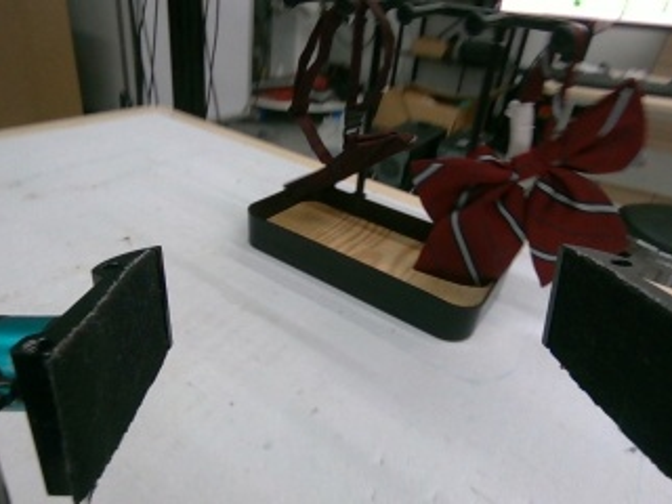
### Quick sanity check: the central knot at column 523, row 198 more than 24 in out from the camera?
no

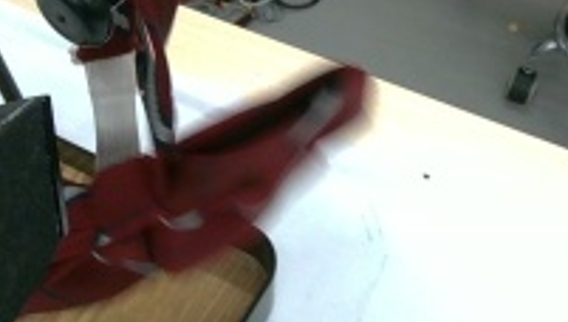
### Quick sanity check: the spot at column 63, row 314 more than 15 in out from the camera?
no

